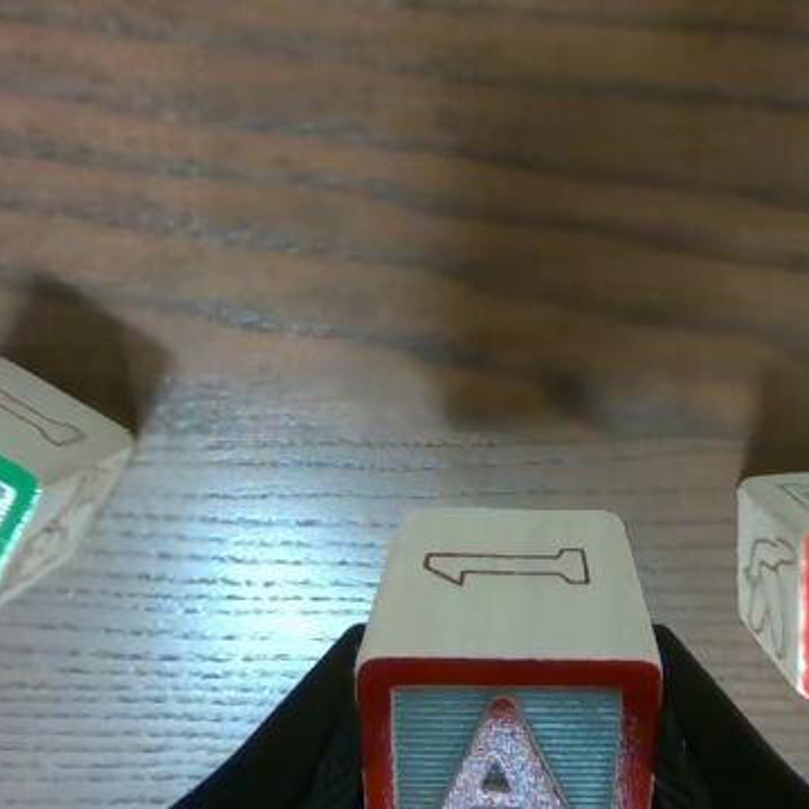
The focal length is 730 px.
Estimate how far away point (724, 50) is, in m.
0.13
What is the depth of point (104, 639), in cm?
14.5
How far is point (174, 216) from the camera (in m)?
0.13
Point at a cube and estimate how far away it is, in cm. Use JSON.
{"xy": [508, 664], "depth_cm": 6.9}
